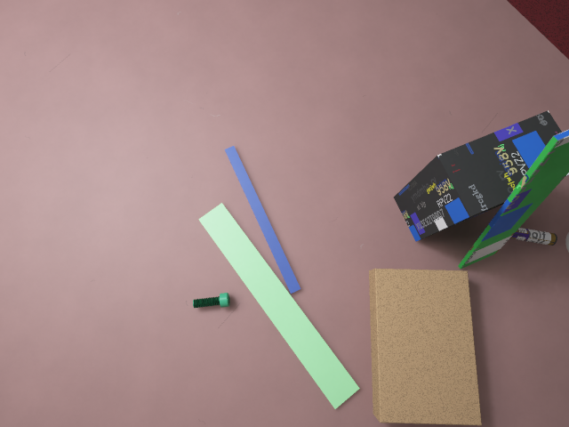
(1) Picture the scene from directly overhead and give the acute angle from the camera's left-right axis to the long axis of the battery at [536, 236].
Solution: About 10 degrees
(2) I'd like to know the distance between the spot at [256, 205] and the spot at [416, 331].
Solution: About 0.221 m
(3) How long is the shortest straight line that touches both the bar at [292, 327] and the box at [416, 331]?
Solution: About 0.014 m
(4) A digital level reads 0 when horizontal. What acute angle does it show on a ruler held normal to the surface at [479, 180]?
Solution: About 90 degrees
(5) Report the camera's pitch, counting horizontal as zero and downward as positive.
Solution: About 76 degrees
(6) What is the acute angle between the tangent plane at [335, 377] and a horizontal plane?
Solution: About 0 degrees
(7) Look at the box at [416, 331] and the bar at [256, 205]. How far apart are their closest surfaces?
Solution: About 0.078 m
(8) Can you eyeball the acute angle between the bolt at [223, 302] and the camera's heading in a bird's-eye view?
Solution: About 83 degrees
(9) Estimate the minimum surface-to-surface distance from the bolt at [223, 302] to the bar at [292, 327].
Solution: About 0.021 m
